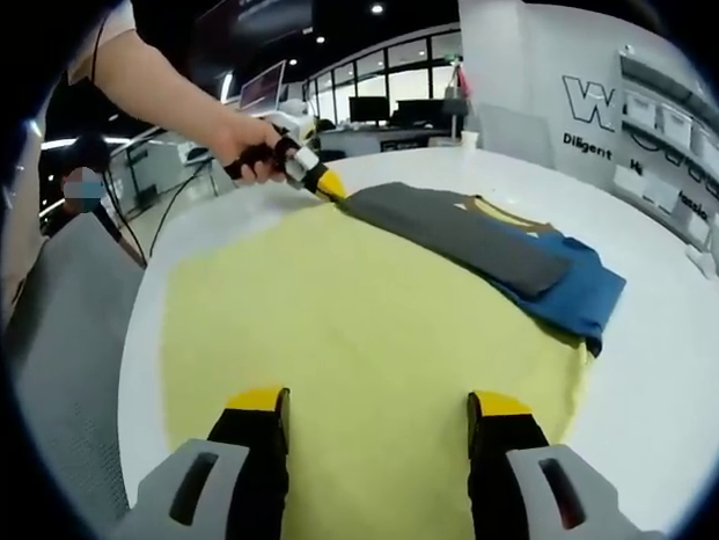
Is the spot at (410, 242) or the spot at (229, 391) the nearer one?
Answer:
spot at (229, 391)
From the camera's point of view, which is nearer: the spot at (388, 175) or the spot at (397, 396)?
Answer:
spot at (397, 396)
Tell me the distance from the viewpoint to the spot at (485, 88). Use centimeters. Digits only.
Answer:
172.0
What's the spatial distance between the spot at (410, 242) and the spot at (229, 391) (centimeters)? Digits only.
Answer:
21.2
What depth would a depth sensor at the camera report for the spot at (416, 168) (centimeters)? Digits only.
Answer:
54.7
Estimate the camera's range to the spot at (361, 356). Use centimeters. Digits only.
Answer:
14.4
If you stretched a string from the spot at (397, 396) straight to the spot at (416, 168), how long would it be (centimeters)? Digits only.
Answer:
54.3
How far is it from the spot at (388, 175) over to the spot at (485, 88) (centimeters)? Digits only.
Answer:
236.4
